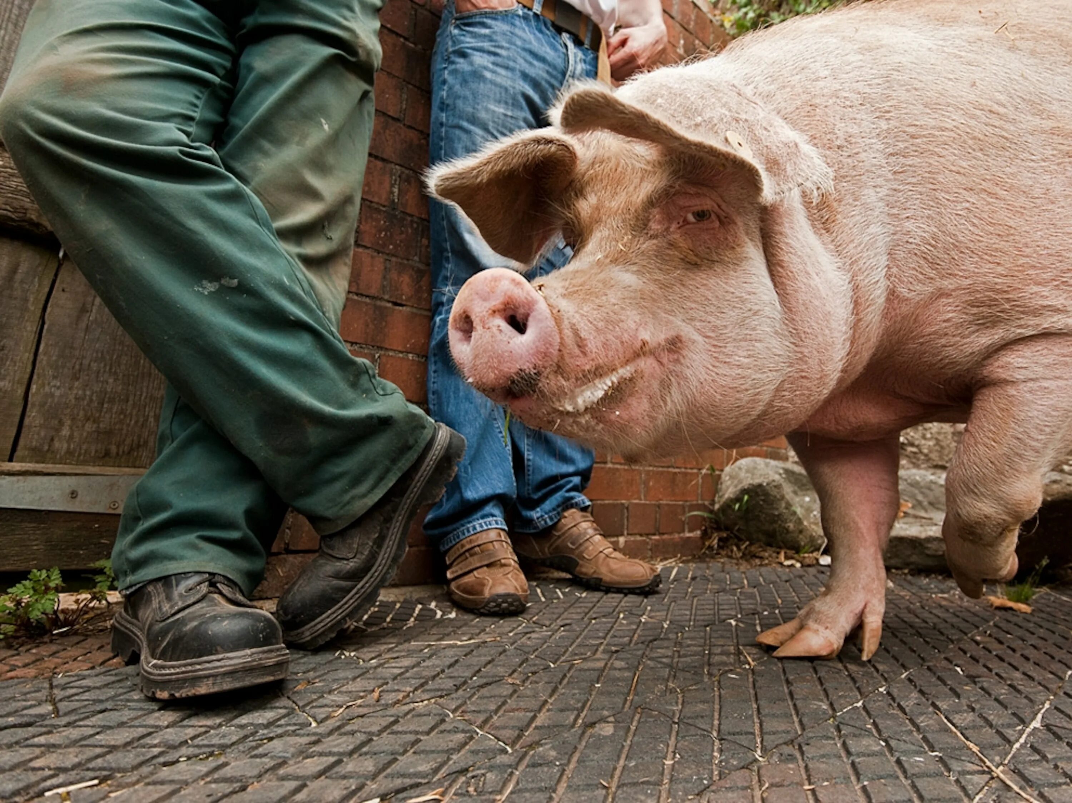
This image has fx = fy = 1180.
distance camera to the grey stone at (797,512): 2.3 m
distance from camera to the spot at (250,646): 1.1 m
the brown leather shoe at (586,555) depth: 1.8 m
